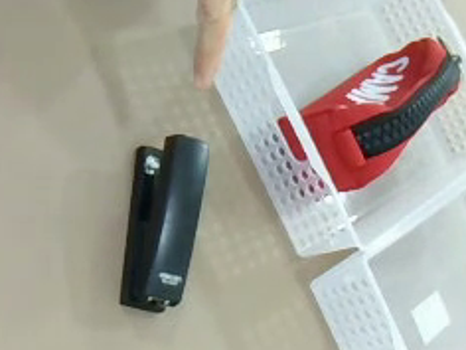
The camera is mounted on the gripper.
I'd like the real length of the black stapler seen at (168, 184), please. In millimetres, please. about 119 mm
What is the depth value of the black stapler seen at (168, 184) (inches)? about 18.5 in
